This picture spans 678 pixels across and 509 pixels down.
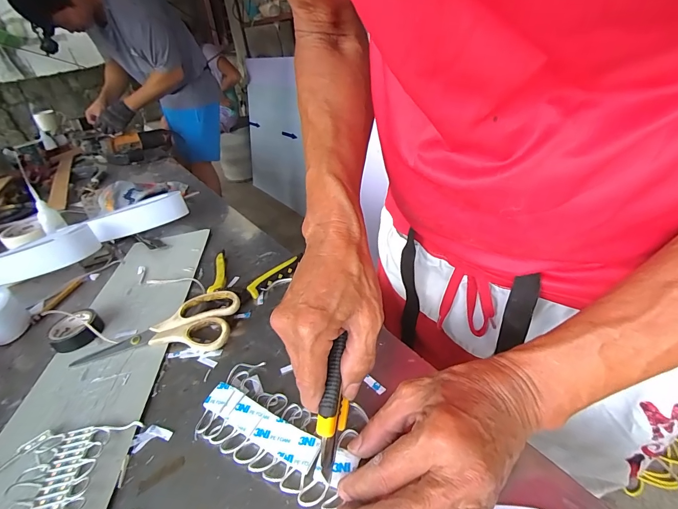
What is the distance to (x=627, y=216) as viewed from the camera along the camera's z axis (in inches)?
9.47

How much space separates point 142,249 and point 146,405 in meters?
0.353

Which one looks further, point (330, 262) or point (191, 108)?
point (191, 108)

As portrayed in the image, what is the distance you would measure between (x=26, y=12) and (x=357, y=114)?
5.436 ft

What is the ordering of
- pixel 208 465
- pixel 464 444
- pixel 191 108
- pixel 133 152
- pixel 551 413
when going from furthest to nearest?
pixel 191 108 > pixel 133 152 > pixel 208 465 > pixel 551 413 > pixel 464 444

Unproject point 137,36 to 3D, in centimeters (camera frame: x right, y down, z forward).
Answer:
(-79.9, -86.3, 139.7)

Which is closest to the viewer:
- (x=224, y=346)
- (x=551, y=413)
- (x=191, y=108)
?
(x=551, y=413)

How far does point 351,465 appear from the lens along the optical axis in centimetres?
25.7

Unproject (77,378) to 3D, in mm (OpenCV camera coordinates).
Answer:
(-278, 132, 365)

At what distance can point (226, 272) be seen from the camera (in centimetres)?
50.1

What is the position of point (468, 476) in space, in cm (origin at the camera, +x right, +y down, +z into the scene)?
(7.1, 12.2, 19.4)

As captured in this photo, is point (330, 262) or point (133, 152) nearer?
point (330, 262)

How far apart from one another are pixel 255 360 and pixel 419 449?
0.204 m

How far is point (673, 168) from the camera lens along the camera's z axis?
21.9cm

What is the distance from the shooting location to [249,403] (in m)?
0.309

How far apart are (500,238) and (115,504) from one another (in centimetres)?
35.4

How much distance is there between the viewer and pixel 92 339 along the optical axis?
408mm

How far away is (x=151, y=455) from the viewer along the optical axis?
0.289 meters

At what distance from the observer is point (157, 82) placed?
149.1 centimetres

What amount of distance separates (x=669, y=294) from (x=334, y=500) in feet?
0.836

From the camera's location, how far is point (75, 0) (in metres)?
1.310

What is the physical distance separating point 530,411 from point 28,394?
0.465 metres

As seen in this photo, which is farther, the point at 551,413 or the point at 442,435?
the point at 551,413
